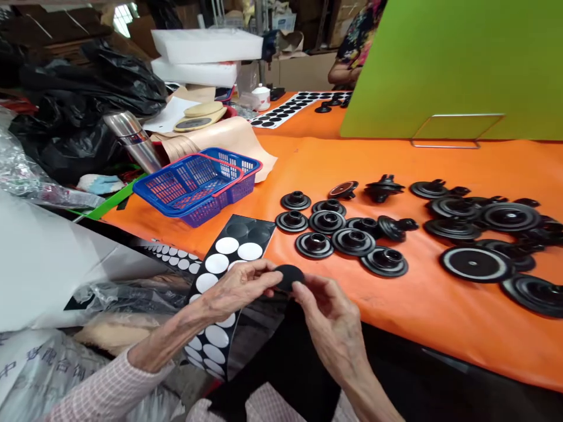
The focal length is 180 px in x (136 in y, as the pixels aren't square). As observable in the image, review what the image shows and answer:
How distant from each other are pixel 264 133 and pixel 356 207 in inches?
19.75

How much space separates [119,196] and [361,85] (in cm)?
71.7

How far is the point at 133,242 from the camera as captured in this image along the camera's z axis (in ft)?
2.336

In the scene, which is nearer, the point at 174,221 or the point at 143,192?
the point at 143,192

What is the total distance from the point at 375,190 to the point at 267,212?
0.228 m

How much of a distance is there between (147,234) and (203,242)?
0.149m

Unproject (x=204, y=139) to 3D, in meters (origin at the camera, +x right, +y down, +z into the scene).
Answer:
(-0.189, -0.230, 0.415)

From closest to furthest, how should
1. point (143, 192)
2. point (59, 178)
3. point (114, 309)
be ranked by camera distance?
point (143, 192) → point (59, 178) → point (114, 309)

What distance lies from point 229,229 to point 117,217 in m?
0.309

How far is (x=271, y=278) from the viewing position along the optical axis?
0.750 ft

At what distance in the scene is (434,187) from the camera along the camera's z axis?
46.3 centimetres

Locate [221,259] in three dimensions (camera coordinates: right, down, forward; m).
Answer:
(-0.112, 0.117, 0.320)

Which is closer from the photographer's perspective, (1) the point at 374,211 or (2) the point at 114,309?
(1) the point at 374,211

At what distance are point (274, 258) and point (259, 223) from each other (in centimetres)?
9.6

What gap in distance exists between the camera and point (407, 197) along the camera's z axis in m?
0.463

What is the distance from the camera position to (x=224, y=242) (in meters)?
0.340

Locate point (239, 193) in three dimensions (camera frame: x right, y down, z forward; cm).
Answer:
(-9.8, -5.2, 41.1)

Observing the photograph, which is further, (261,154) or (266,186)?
(261,154)

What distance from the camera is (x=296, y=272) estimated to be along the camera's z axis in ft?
0.863

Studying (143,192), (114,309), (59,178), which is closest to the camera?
(143,192)

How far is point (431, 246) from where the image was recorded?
376 mm

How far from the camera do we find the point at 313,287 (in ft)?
0.855

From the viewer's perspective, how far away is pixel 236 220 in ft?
1.252
